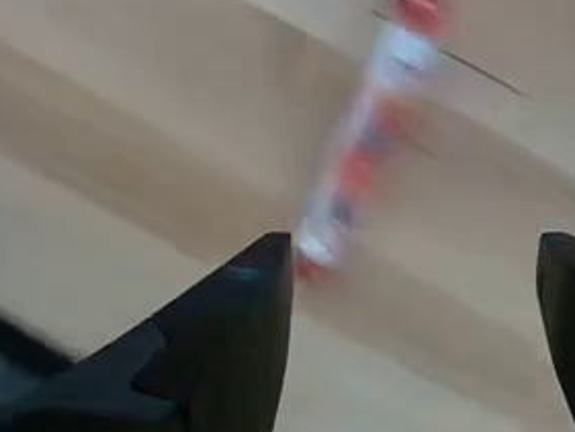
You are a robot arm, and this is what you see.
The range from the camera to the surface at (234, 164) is 7.3 inches.
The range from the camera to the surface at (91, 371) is 2.6 inches.
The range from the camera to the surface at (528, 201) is 6.1 inches.
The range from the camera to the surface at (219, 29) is 6.5 inches.
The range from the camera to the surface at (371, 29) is 5.9 inches.
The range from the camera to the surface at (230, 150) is 7.2 inches.
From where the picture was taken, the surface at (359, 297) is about 7.5 inches away.
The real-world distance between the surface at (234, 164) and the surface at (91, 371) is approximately 4.8 inches.
